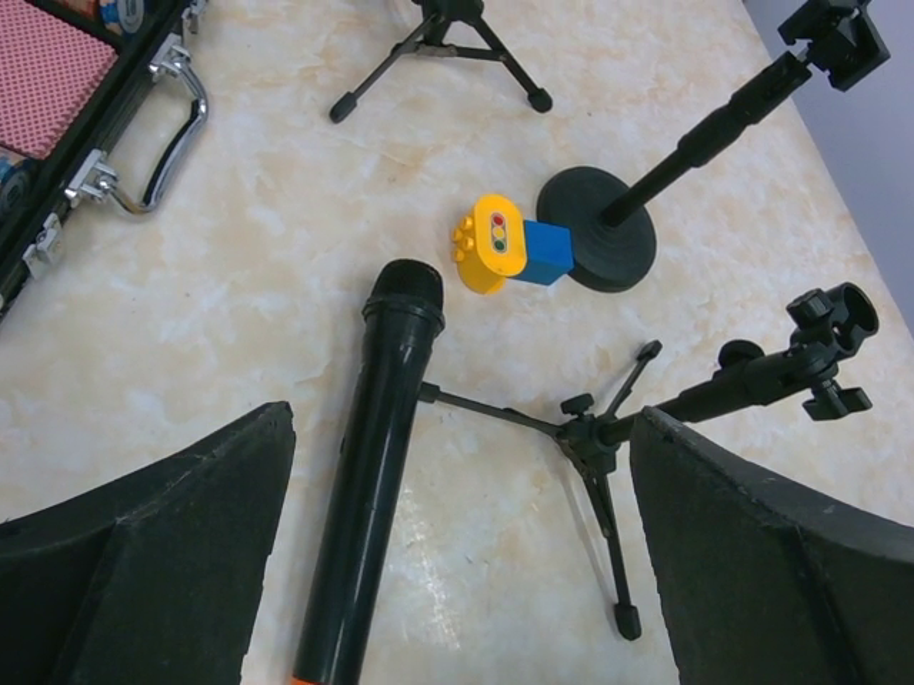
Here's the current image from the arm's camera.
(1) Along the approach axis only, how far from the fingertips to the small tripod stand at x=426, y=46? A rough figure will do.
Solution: 40 centimetres.
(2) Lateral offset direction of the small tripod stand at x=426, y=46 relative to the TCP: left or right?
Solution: Left.
